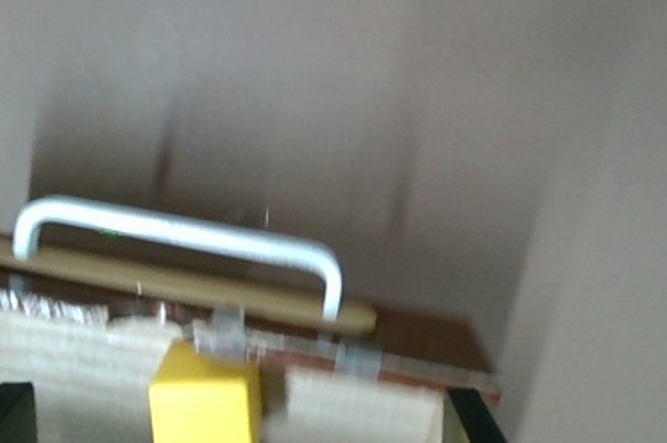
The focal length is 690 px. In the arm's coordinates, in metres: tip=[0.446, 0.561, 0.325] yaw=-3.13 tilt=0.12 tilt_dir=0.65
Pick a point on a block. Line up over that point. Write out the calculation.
Block: at (206, 409)
Where the gripper would land: (319, 150)
Error right in the picture ≈ -0.047 m
Error up in the picture ≈ -0.100 m
Picture right, in the arm's axes = (cos(yaw), sin(yaw)) = (cos(-3.13), sin(-3.13)) = (-1.000, -0.012)
Picture up, in the arm's axes = (-sin(yaw), cos(yaw)) = (0.012, -1.000)
Move = error right × picture right + error up × picture up = -0.047 × (-1.000, -0.012) + (-0.100) × (0.012, -1.000) = (0.046, 0.101) m
New position = tip + move = (0.446, 0.561) + (0.046, 0.101) = (0.492, 0.662) m
Length of the move = √(0.046² + 0.101²) = 0.111 m
Lined up before the move (within 0.02 m)? 0.111 ≥ 0.02, so no
